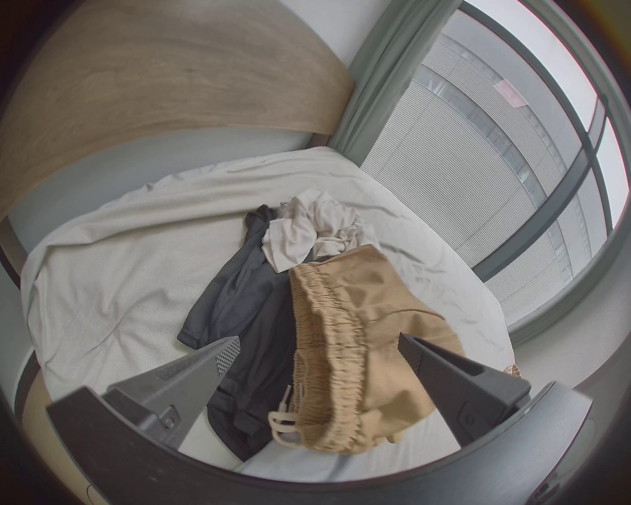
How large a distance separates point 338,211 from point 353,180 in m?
0.551

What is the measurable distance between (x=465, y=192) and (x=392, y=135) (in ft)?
2.198

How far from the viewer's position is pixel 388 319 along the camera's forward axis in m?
0.135

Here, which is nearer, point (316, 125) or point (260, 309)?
point (260, 309)

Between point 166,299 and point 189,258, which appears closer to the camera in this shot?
point 166,299

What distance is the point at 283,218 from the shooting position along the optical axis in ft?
1.017

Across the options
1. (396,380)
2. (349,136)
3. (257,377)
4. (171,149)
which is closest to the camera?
(396,380)

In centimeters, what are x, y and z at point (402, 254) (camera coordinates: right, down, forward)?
(29.7, 0.8, 53.9)

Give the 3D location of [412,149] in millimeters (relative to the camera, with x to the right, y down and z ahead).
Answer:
(679, -716, 973)

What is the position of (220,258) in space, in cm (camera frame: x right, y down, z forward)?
(-15.4, 0.9, 25.7)

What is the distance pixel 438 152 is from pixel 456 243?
72.9cm

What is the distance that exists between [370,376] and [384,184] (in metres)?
1.329

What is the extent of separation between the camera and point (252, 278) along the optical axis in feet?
0.756

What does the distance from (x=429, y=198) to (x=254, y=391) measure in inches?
56.00

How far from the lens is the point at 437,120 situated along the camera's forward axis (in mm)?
792

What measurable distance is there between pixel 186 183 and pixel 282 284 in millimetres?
312

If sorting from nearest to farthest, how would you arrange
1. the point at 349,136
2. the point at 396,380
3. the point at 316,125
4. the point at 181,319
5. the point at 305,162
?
the point at 396,380
the point at 181,319
the point at 305,162
the point at 316,125
the point at 349,136

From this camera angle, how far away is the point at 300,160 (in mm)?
659

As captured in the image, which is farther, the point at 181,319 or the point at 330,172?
the point at 330,172

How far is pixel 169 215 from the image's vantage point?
23.4 cm

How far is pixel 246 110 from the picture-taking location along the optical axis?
0.381m

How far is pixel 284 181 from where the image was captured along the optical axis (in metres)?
0.490

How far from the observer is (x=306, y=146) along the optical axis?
1013 mm
